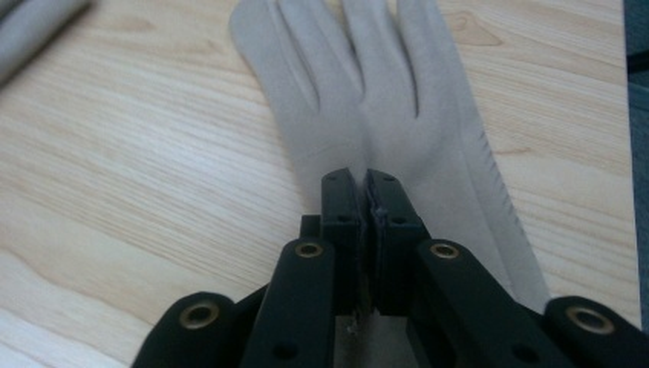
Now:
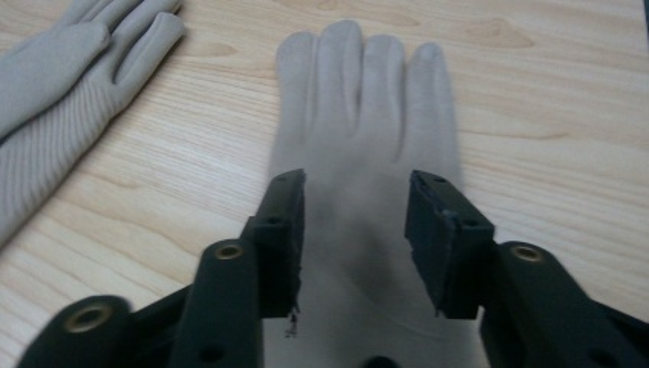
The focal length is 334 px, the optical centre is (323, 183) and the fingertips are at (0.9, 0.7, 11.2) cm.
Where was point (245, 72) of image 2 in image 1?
[161, 53]
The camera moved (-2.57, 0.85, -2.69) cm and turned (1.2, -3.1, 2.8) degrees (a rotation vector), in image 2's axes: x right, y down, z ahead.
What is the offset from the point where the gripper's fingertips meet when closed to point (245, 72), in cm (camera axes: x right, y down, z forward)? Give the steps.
In image 1: (161, 53)
Lens distortion: small
Corrected for the turn = (161, 53) rotated by (-1.2, 3.1, -2.8) degrees = (178, 71)
Disparity in x = 178 - 245 = -67 px
Pixels from centre = 178 - 323 = -145 px
Depth = (focal length · move right - pixels from centre · move ahead) / disparity = (334 · (-2.57) - (-145) · (-2.69)) / (-67) = (-858.38 - 390.05) / (-67) = -1248.43 / (-67) = 18.6 cm
Right of the camera = (x - centre x) · depth / focal length = (245 - 323) · 18.6 / 334 = -4.3 cm
Down from the camera = (y - centre y) · depth / focal length = (72 - 183) · 18.6 / 334 = -6.2 cm
Offset = (right, down, depth) - fingertips = (-4.3, -6.2, 18.6) - (0.9, 0.7, 11.2) = (-5.2, -6.9, 7.4) cm
Between the fingers? no
